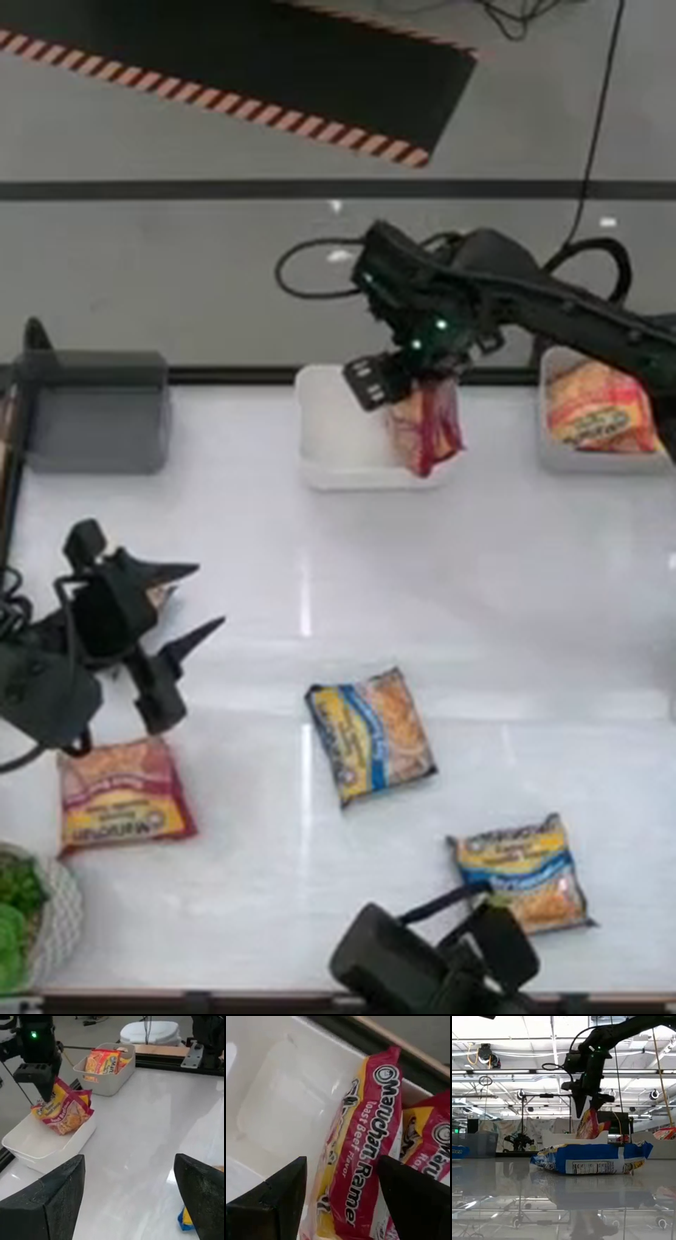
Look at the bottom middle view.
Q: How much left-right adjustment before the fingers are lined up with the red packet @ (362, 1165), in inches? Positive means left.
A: -0.4
